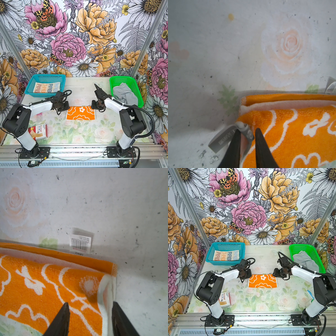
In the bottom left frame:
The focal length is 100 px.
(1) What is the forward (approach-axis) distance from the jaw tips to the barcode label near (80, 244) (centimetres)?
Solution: 6.5 centimetres
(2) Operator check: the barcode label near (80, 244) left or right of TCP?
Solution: Left
